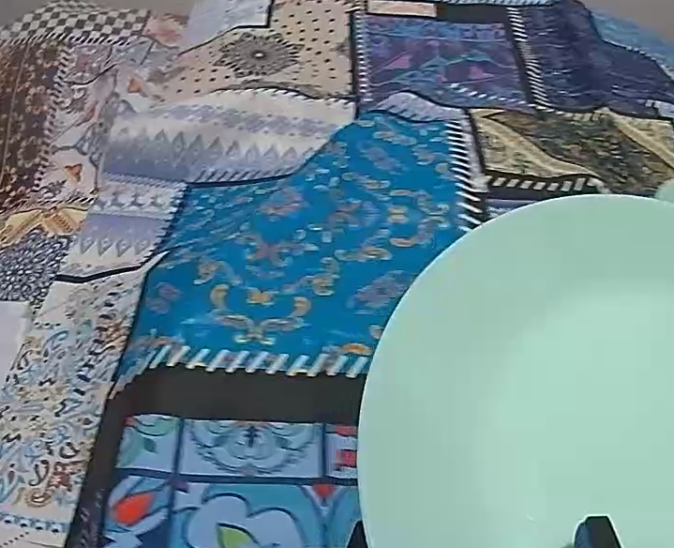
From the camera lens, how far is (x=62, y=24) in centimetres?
70.3

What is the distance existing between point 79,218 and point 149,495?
0.447 m

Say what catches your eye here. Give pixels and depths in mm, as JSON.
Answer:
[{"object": "patchwork tablecloth", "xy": [260, 233], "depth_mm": 341}, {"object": "round mint-green ceramic plate", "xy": [636, 440], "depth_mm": 126}]

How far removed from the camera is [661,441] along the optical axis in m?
0.126

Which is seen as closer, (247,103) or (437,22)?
(247,103)

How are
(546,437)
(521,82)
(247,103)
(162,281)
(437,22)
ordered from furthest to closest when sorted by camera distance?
(437,22) → (521,82) → (247,103) → (162,281) → (546,437)

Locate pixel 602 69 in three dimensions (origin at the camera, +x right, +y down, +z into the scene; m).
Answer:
(0.284, -0.247, 0.585)

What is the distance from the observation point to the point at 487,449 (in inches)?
4.79

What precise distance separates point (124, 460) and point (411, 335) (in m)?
0.167

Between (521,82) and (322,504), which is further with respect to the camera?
(521,82)

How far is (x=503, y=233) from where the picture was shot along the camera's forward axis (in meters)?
0.151

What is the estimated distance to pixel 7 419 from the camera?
306 millimetres

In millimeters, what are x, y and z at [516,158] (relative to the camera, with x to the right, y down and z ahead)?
(132, -92, 422)

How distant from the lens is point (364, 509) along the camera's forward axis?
10.4 centimetres

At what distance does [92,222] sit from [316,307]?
26.5 centimetres

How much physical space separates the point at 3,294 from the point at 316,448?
1.361ft

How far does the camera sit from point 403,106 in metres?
0.472

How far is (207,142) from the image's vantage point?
504mm
